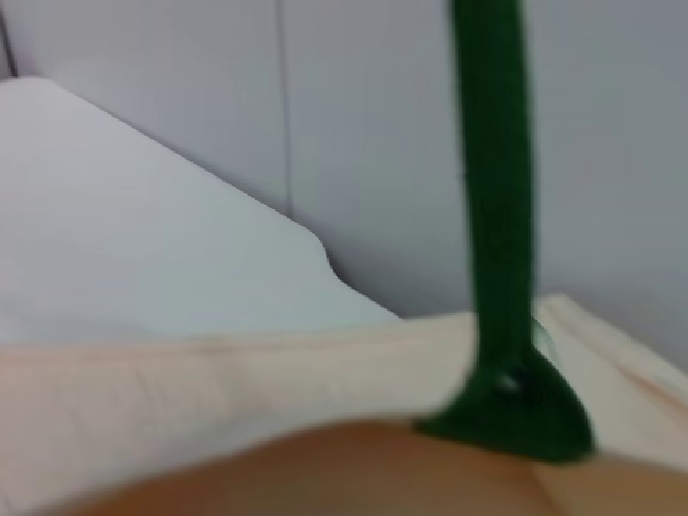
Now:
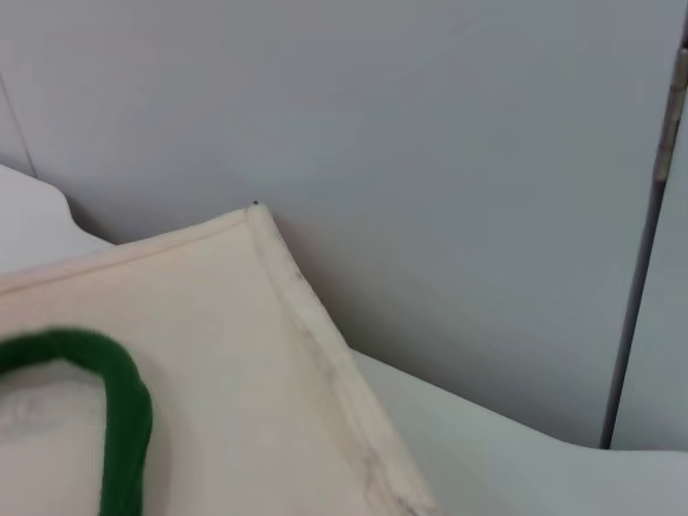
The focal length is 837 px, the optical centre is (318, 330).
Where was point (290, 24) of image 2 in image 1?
[659, 131]
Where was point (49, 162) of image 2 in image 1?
[311, 208]
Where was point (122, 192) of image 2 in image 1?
[386, 250]
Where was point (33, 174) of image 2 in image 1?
[290, 215]
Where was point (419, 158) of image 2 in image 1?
out of view
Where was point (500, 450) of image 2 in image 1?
out of view
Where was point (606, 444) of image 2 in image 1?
out of view
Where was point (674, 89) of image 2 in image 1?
out of view
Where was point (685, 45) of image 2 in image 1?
out of view
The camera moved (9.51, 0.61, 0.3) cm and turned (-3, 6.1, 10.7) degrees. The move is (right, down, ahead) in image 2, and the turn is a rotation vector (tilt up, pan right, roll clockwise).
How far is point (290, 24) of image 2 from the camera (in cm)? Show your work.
Match in image 1: (659, 131)
Lens distortion: small
Without the rotation = (659, 131) rotated by (3, -6.1, -10.7) degrees = (519, 41)
Disparity in x = 519 - 290 = 229 px
Pixels from centre = 519 - 318 = 201 px
Depth = (focal length * move right - pixels from centre * move ahead) / disparity = (837 * 9.51 - 201 * 0.3) / 229 = (7959.87 - 60.3) / 229 = 7899.57 / 229 = 34.5 cm
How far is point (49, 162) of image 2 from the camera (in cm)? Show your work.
Match in image 1: (311, 208)
Lens distortion: small
Without the rotation = (311, 208) rotated by (3, -6.1, -10.7) degrees = (194, 174)
Disparity in x = 194 - 49 = 145 px
Pixels from centre = 194 - 318 = -124 px
Depth = (focal length * move right - pixels from centre * move ahead) / disparity = (837 * 9.51 - (-124) * 0.3) / 145 = (7959.87 - (-37.2)) / 145 = 7997.07 / 145 = 55.2 cm
